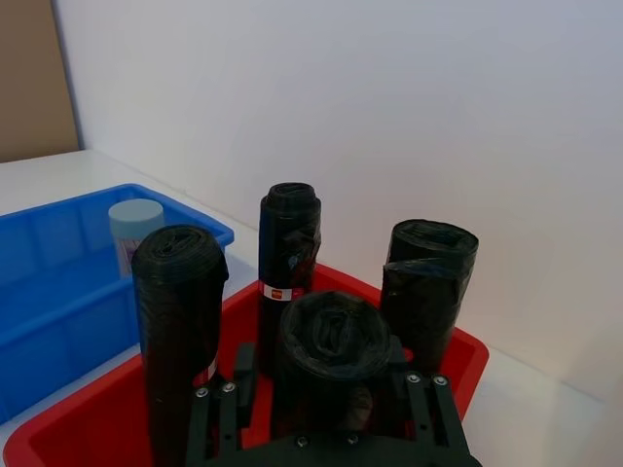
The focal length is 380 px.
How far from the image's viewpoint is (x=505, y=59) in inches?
11.29

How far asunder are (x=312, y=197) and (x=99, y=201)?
0.944 ft

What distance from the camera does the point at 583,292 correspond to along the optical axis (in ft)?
1.014

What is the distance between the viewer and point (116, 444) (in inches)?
9.00

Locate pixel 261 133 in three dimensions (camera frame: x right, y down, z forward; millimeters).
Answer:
(-59, -122, 464)

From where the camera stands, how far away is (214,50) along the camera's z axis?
0.462 m

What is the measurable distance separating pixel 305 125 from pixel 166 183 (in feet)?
1.011

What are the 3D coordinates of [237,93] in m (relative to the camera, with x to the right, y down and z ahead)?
(-0.089, -0.171, 0.465)

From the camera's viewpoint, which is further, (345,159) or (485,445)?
(345,159)

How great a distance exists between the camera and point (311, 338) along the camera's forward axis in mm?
144

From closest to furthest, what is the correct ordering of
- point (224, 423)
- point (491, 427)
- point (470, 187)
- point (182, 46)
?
1. point (224, 423)
2. point (491, 427)
3. point (470, 187)
4. point (182, 46)

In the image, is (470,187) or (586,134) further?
(470,187)

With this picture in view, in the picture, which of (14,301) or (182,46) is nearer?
(14,301)

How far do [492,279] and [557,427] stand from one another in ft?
0.412

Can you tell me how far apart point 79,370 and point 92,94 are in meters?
0.560

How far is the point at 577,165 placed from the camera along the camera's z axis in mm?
281

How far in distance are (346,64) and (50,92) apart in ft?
1.950

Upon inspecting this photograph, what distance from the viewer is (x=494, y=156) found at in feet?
1.032

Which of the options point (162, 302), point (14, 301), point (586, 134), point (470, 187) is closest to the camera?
point (162, 302)

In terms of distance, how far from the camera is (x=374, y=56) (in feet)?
1.141

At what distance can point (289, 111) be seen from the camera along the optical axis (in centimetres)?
42.7

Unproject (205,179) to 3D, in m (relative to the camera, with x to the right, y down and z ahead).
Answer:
(-0.153, -0.080, 0.562)

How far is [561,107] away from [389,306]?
0.200 meters
